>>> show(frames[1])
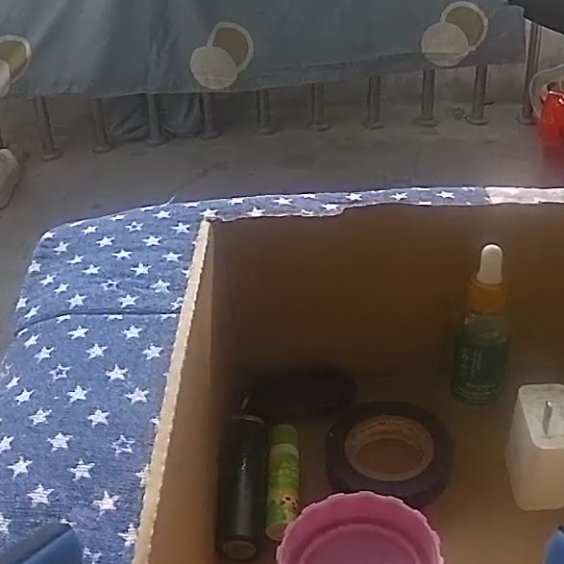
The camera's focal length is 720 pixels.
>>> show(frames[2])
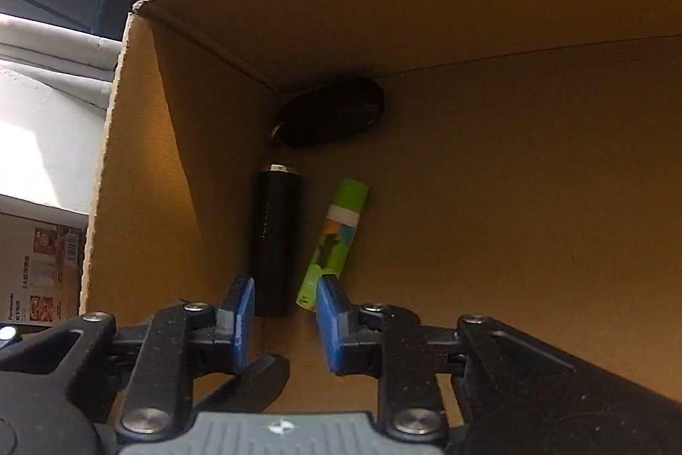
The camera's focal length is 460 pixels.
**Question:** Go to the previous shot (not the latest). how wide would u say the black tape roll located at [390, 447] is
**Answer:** approximately 7.4 centimeters

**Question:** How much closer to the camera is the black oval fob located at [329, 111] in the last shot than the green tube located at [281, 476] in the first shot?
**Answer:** 14.7 centimeters

